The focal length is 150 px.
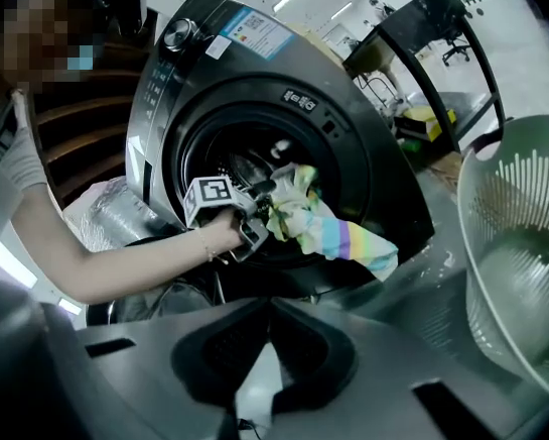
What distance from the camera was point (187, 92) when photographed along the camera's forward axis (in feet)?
0.676

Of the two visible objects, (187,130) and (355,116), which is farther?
(187,130)

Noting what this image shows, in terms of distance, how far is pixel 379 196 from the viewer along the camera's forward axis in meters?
0.283

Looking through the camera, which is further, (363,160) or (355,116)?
(363,160)

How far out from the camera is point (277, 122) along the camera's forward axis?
241 mm

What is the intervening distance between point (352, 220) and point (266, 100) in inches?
11.80

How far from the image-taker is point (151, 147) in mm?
281

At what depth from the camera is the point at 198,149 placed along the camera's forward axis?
293 millimetres

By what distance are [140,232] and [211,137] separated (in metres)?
0.556

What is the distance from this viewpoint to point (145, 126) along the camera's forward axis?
0.250 meters

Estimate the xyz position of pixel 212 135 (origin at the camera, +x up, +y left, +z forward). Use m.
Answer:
(0.170, 0.125, 0.272)

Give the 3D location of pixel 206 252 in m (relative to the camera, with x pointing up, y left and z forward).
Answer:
(-0.052, 0.110, 0.229)

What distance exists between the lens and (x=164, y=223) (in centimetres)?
57.6

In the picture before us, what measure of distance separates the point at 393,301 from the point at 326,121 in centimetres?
49.0

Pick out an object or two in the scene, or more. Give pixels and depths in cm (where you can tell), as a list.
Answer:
- striped cloth (339, 232)
- washing machine (376, 170): 25.3 cm
- coloured sticker (253, 32)
- small badge (296, 97): 20.7 cm
- basket (522, 215)

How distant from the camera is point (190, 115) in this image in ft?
0.791

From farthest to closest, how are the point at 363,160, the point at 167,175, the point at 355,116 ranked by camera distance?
1. the point at 167,175
2. the point at 363,160
3. the point at 355,116

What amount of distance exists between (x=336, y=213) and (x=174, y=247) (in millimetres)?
325
